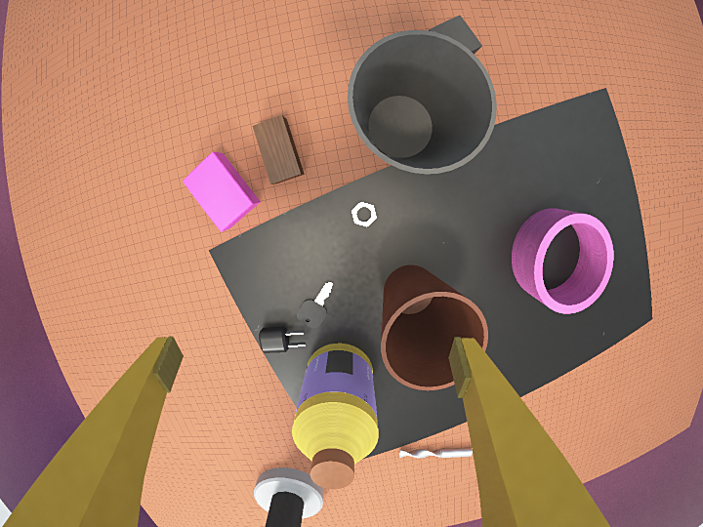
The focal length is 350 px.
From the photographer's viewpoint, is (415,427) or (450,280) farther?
(415,427)

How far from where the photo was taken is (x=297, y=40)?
0.272m

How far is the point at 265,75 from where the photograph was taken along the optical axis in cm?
28.0

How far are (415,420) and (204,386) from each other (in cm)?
23.8

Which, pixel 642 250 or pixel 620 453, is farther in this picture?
pixel 620 453

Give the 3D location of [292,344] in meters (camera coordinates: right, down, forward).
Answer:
(-0.057, 0.077, 0.328)

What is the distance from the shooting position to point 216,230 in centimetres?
31.4

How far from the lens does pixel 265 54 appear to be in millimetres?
275

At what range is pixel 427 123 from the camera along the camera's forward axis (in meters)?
0.285

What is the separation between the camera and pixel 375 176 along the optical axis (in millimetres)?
301

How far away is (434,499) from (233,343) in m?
0.339

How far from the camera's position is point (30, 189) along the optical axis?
0.301 meters

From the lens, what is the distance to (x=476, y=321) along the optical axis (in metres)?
0.222

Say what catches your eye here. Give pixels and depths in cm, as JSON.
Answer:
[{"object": "key", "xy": [314, 308], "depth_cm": 32.6}, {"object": "plug", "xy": [277, 340], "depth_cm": 31.6}, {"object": "block", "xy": [277, 149], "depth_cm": 27.5}, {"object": "bottle", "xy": [336, 414], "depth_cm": 23.6}, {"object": "cup", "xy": [425, 327], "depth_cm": 29.7}, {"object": "nut", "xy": [369, 220], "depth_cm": 30.0}]

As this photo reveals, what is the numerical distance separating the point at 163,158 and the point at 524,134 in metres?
0.346

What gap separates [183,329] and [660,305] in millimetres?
579

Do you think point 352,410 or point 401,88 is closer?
point 352,410

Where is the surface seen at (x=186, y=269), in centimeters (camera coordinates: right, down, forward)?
(-16.4, 0.6, 32.3)
